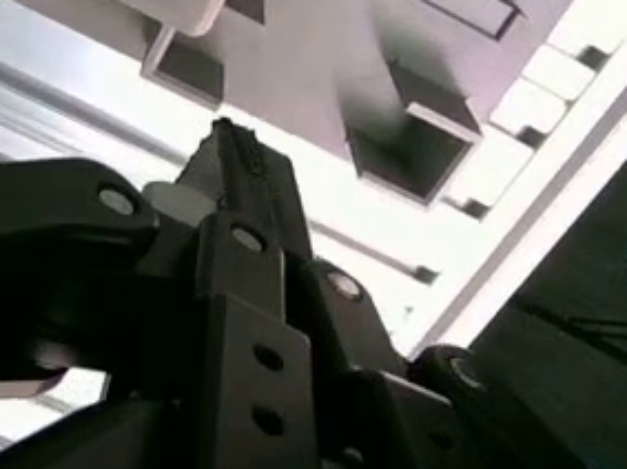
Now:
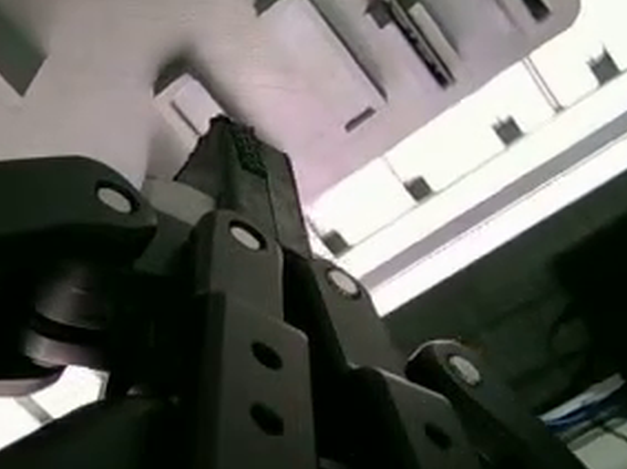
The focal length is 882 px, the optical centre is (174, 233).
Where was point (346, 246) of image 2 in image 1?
[605, 56]
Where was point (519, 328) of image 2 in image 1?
out of view
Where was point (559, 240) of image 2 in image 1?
out of view
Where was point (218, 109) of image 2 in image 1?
out of view
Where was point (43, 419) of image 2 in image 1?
hidden
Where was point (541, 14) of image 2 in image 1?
out of view
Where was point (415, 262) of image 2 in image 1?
out of view
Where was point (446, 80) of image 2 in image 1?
out of view
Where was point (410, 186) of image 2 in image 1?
out of view
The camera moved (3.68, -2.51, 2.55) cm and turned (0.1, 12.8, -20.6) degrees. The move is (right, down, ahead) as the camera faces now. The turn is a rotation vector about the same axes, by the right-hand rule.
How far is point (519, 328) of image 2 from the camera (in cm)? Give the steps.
Match in image 1: out of view, so can't triangulate
Depth ≈ 131.5 cm
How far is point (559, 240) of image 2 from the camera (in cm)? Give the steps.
Match in image 1: out of view, so can't triangulate
Depth ≈ 124.2 cm
